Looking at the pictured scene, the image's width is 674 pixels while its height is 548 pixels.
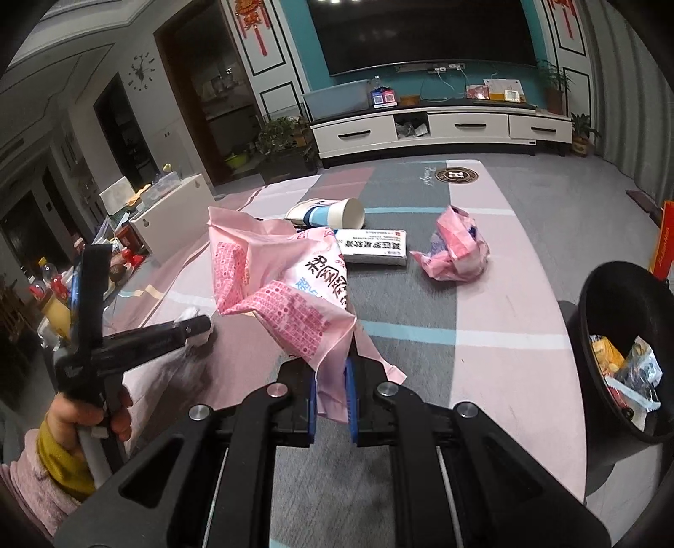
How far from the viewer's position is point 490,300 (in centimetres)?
21.4

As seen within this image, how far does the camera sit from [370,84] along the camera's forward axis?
58.20 inches

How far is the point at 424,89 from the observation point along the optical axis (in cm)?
152.9

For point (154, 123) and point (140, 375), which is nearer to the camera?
point (140, 375)

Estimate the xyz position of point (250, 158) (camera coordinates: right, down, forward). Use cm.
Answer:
(-109.0, -151.2, 302.0)

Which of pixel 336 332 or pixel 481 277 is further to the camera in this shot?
pixel 481 277

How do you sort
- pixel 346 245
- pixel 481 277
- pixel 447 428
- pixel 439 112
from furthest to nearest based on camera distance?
pixel 439 112, pixel 346 245, pixel 481 277, pixel 447 428

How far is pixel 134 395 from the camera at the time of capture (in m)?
0.230

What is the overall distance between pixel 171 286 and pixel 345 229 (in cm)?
31.8

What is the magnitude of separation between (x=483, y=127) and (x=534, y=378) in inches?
73.82

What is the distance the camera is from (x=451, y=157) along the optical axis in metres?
1.548

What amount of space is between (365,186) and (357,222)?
0.158 meters

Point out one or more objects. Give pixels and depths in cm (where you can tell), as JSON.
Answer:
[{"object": "black bin", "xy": [623, 295]}, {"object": "TV cabinet", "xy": [442, 126], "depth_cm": 147.0}, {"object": "crumpled pink bag", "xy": [455, 249], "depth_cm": 21.3}, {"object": "large pink wrapper", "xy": [286, 287]}, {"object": "white box", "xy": [373, 251], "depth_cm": 27.1}, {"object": "paper cup", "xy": [332, 213], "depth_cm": 32.0}]

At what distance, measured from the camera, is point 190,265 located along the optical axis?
42.5 cm

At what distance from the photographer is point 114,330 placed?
0.346m

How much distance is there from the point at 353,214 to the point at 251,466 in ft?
1.030

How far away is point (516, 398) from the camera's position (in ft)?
0.466

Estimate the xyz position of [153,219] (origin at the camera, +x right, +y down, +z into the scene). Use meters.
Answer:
(-0.360, -0.109, 0.418)
